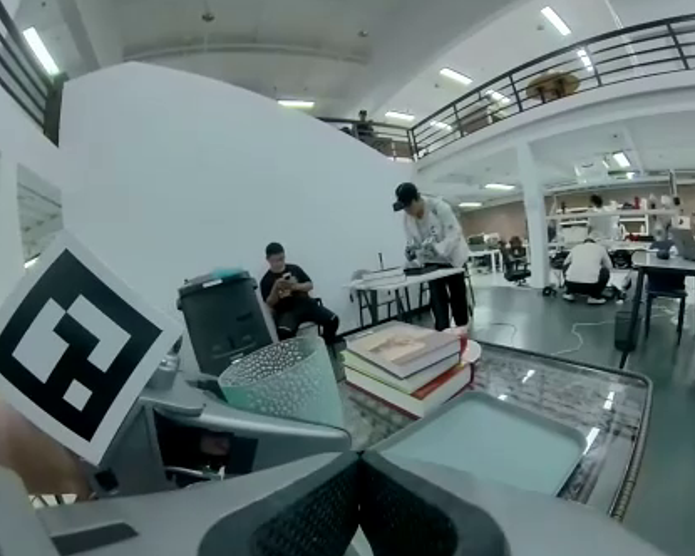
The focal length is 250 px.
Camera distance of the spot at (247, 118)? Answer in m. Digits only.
2.47
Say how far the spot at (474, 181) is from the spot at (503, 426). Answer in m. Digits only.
5.97
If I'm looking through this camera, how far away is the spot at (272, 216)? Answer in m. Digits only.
2.56
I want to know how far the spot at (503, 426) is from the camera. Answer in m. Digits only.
0.32
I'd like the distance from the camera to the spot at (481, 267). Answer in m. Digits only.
5.11
